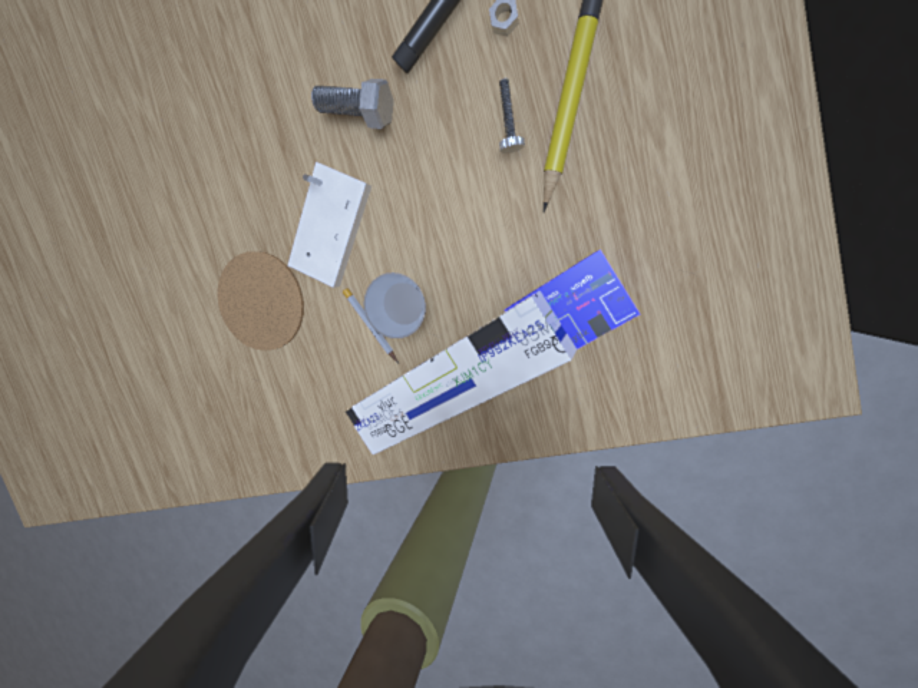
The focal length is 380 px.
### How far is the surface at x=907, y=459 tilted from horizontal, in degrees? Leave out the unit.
0

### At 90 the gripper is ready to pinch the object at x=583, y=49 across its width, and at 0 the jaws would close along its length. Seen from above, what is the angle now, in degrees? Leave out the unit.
80

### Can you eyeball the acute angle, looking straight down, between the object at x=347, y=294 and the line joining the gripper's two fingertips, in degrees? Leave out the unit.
52

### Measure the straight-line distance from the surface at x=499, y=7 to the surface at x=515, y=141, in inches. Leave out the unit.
4

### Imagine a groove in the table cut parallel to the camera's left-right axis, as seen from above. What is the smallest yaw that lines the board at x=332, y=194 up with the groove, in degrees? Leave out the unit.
67

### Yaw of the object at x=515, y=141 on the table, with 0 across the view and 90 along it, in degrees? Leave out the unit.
81

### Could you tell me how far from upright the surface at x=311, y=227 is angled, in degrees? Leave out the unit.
90

